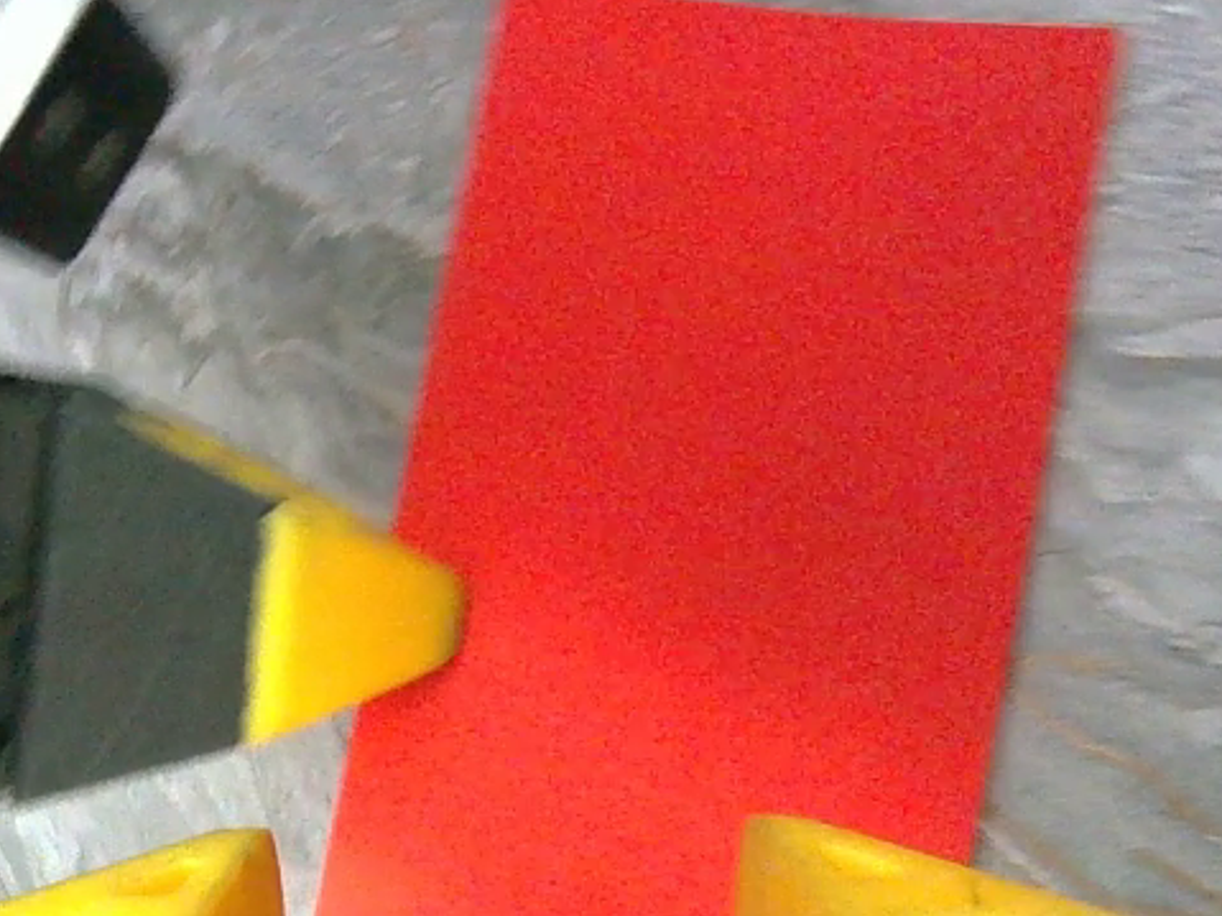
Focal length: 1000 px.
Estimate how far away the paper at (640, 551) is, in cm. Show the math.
Real size: about 10.3 cm
Opposite edges: (403, 503), (1013, 627)
Size in the image = sqrt((1013 - 403)^2 + (627 - 503)^2) = 622 px
Depth = focal length * real size / size in the image = 1000 * 10.3 / 622 = 16.6 cm
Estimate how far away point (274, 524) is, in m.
0.142
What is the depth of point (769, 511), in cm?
16.5
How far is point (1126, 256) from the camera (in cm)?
15.0
